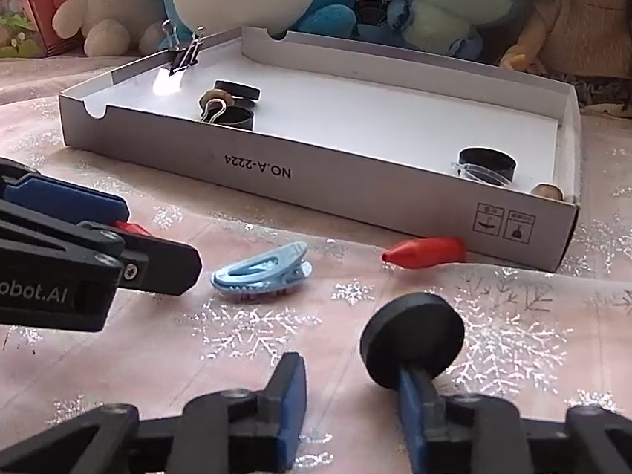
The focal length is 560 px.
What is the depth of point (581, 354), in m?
0.185
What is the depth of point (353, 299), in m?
0.209
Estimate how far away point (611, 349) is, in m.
0.187
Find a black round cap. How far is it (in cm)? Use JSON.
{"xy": [412, 336], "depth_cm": 14.0}
